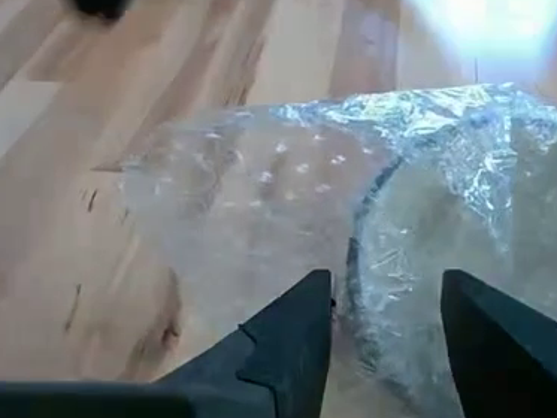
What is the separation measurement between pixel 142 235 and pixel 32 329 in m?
0.061

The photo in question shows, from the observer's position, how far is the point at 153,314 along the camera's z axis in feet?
0.723

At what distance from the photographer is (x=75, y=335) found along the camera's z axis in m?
0.219

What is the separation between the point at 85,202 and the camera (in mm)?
267

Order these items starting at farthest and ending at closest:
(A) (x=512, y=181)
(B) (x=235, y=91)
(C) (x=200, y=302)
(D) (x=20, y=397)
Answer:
1. (B) (x=235, y=91)
2. (C) (x=200, y=302)
3. (A) (x=512, y=181)
4. (D) (x=20, y=397)

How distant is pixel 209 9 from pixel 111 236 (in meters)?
0.216

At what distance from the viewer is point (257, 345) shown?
72mm

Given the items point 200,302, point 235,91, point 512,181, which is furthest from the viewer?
point 235,91

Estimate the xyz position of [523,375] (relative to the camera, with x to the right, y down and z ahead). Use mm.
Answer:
(35, 24, 65)

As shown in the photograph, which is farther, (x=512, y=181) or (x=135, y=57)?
(x=135, y=57)

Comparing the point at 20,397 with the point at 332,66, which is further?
the point at 332,66

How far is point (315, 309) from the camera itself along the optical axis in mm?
87

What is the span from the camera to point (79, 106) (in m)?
0.322

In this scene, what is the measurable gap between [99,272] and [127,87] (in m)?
0.143

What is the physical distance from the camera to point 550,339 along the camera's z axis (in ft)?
0.219

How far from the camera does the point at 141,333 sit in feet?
0.705

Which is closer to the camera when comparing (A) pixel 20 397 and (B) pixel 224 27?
(A) pixel 20 397

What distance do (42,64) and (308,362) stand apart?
356mm

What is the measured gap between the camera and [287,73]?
1.053ft

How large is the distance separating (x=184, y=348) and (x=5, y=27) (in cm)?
32.0

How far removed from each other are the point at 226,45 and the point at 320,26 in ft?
0.230

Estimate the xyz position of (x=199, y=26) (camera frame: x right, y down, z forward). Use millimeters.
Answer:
(-57, -135, 368)

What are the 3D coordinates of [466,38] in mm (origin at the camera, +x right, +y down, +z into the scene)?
(135, -123, 332)
